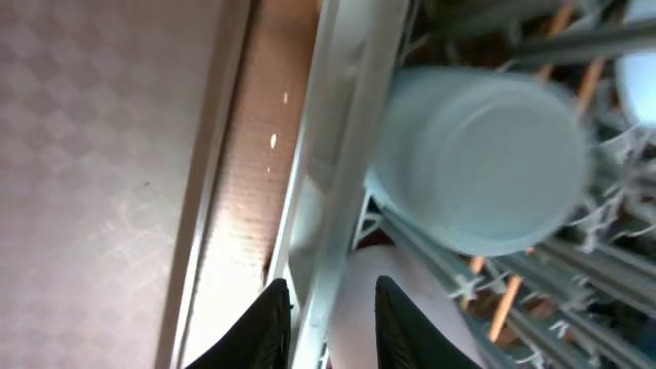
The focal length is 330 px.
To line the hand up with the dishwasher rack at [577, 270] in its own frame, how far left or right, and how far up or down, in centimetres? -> The gripper should go 13.4 cm right and 4.4 cm down.
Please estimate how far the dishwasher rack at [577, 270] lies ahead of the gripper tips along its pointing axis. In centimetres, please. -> Something like 6.9 cm.
